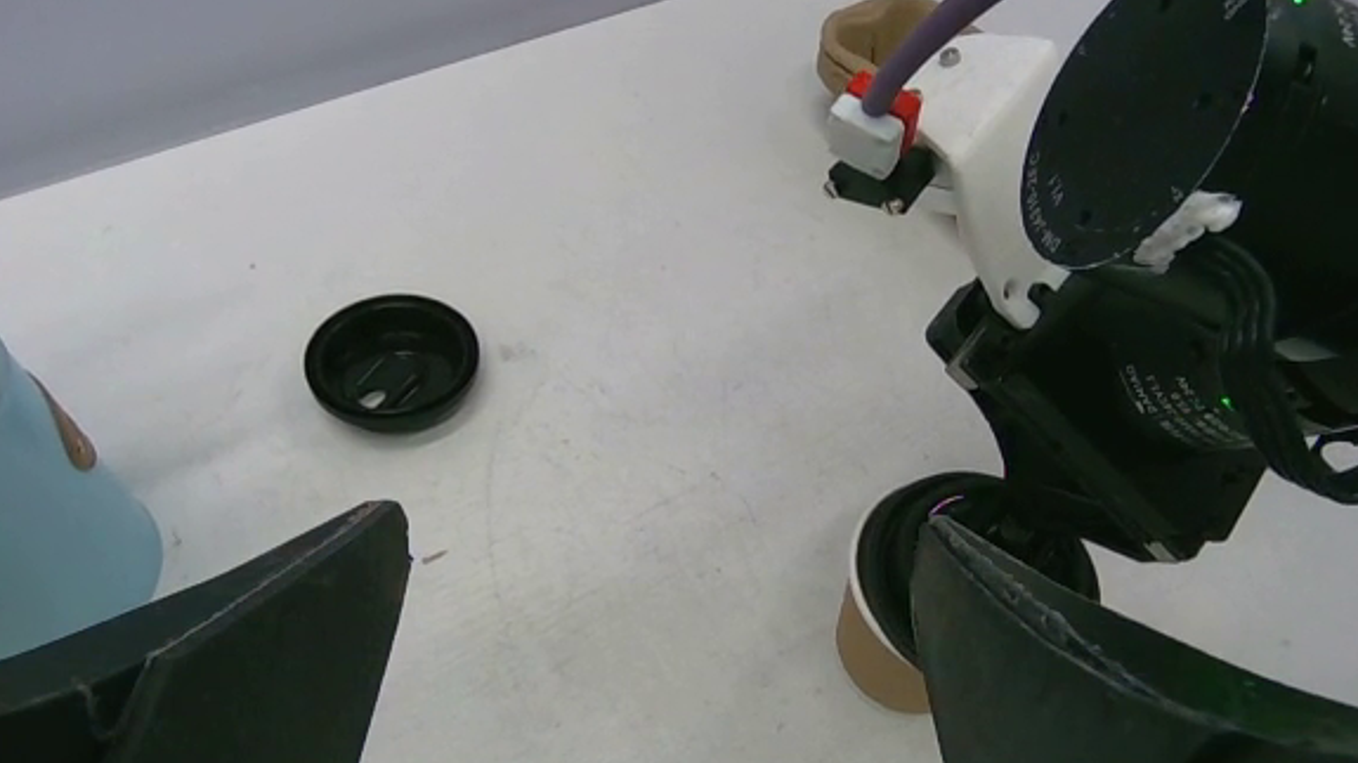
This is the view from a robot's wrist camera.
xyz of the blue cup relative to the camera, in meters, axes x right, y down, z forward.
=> (-0.250, 0.049, 0.360)
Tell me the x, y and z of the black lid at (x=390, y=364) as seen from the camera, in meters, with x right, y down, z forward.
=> (-0.161, -0.032, 0.505)
